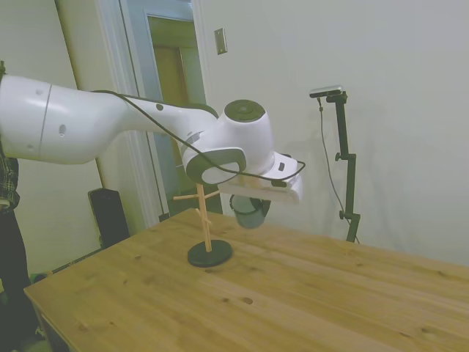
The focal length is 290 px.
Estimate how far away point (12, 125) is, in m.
0.34
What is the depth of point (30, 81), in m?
0.37
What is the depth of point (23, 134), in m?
0.35
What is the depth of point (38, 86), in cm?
36.8
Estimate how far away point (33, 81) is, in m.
0.38
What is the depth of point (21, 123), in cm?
34.7
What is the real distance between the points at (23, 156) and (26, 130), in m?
0.04
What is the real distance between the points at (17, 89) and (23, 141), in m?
0.06
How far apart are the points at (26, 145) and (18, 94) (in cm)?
6.1
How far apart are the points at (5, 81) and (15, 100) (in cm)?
3.0
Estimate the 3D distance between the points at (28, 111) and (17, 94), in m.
0.02
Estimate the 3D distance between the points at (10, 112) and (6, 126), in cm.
1.7
